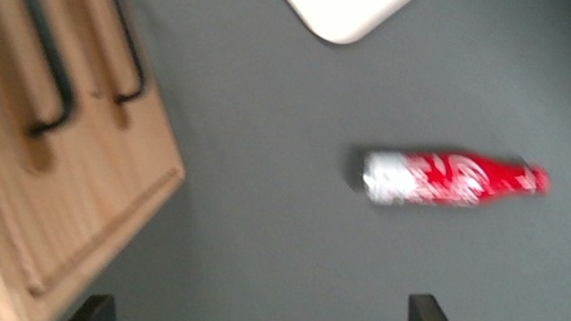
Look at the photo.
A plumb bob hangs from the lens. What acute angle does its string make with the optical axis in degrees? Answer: 13 degrees
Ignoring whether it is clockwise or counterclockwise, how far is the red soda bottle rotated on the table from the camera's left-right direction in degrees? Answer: 1 degree
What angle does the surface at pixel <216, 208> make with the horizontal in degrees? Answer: 0 degrees
